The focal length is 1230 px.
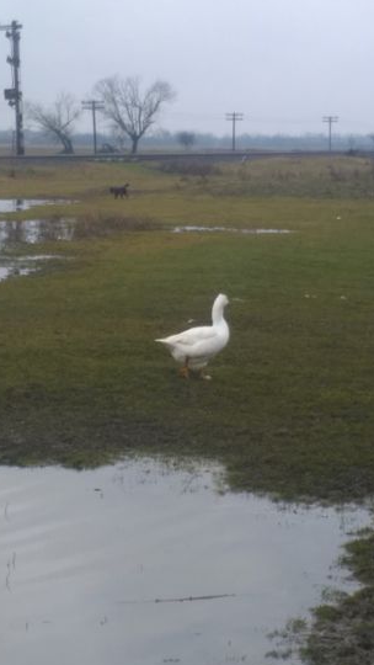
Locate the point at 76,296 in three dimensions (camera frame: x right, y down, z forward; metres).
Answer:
(-1.66, -0.55, 18.61)

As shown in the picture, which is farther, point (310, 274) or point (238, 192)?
point (238, 192)

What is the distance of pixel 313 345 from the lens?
1423cm

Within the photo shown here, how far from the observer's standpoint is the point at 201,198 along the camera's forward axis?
4691cm

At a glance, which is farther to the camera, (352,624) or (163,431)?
(163,431)

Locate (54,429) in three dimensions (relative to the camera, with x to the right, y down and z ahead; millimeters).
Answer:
(-1158, 845, 10804)

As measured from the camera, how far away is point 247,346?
14131 millimetres

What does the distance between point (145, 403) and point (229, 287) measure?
27.2 ft

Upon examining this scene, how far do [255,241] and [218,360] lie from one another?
1468 cm

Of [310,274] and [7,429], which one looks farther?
[310,274]

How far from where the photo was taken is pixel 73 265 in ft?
77.0

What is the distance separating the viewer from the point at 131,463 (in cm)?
990

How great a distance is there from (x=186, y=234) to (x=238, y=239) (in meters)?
2.22

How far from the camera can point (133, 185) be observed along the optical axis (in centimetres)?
5834

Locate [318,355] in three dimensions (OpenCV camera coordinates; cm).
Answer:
(145, 25, 1369)

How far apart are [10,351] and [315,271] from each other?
9.14 meters

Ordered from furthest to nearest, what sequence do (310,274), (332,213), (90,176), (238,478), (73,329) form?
(90,176)
(332,213)
(310,274)
(73,329)
(238,478)

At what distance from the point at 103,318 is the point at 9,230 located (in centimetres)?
1631

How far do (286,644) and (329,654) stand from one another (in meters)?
0.32

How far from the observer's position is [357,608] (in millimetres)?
6939

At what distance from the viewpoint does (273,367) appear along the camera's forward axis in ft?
42.5

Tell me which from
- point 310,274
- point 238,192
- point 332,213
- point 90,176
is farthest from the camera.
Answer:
point 90,176

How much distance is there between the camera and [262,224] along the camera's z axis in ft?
111
